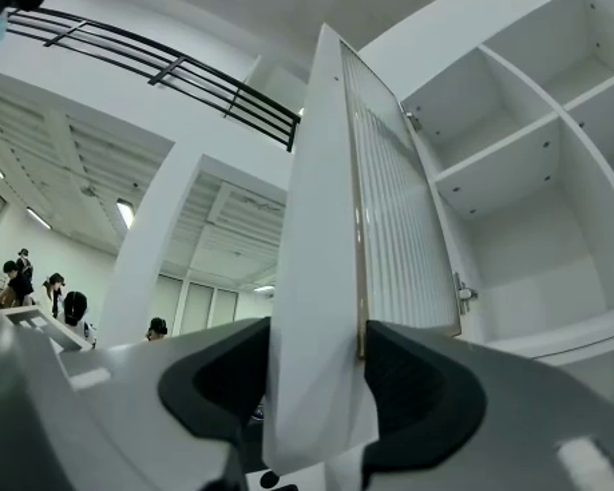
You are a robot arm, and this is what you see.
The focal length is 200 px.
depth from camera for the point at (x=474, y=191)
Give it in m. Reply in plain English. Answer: Measured from the camera, the point at (x=474, y=191) is 0.337 m away.
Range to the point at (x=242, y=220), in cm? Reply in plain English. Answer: The z-distance from the camera to the point at (x=242, y=220) is 244.7 cm.
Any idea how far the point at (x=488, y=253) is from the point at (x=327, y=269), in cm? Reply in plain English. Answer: The distance from the point at (x=488, y=253) to the point at (x=327, y=269) is 51.4 cm.
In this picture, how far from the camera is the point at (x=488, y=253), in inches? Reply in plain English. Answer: The point at (x=488, y=253) lies at roughly 15.2 in from the camera.
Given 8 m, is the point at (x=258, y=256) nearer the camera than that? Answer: yes
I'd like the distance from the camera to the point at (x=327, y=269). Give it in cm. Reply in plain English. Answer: In this image, the depth of the point at (x=327, y=269) is roughly 10.8 cm.
